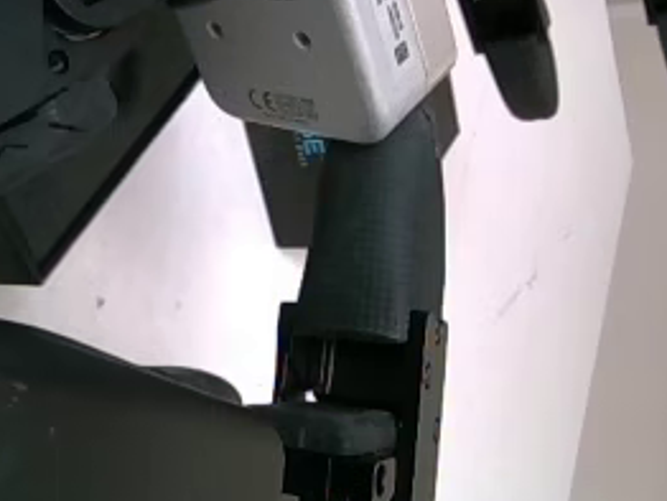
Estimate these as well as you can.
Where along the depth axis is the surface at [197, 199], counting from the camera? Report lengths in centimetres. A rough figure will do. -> approx. 29 cm
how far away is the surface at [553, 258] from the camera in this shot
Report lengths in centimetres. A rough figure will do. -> approx. 66 cm
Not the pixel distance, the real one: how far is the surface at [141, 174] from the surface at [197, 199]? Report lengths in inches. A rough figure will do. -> approx. 1 in
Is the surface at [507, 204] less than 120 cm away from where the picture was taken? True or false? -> true
